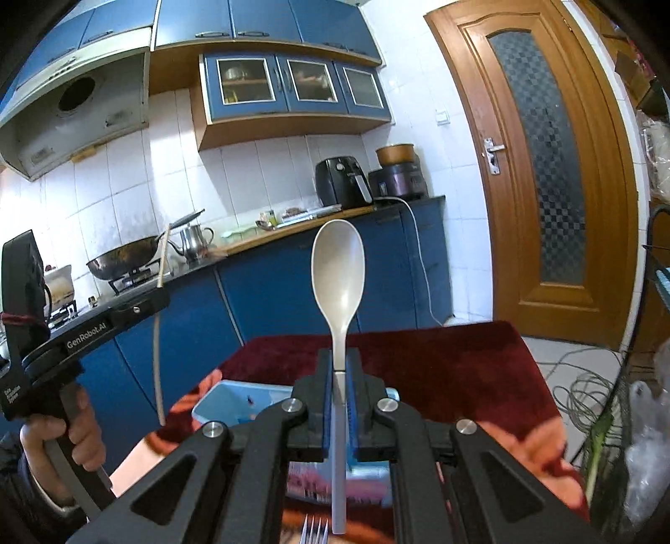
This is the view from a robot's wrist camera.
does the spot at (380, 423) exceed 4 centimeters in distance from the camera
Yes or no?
Yes.

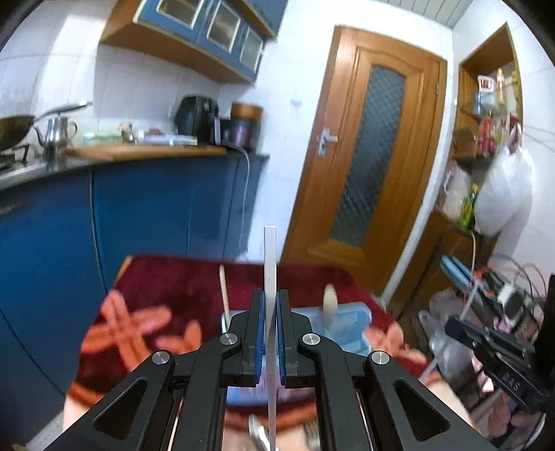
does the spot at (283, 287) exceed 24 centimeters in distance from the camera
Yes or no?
Yes.

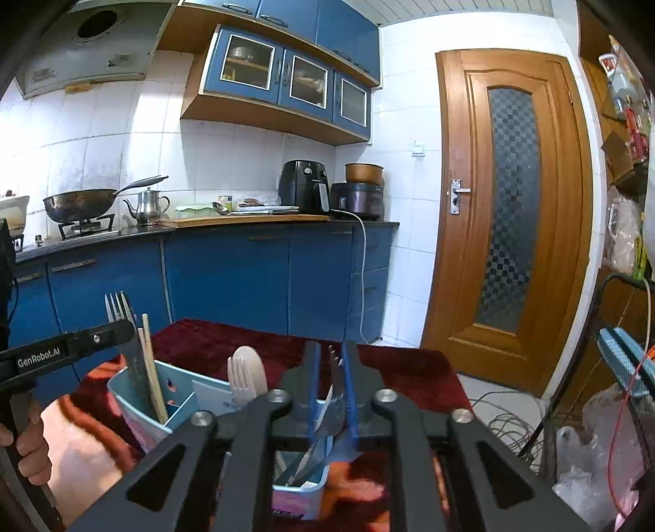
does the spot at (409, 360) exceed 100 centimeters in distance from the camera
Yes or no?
No.

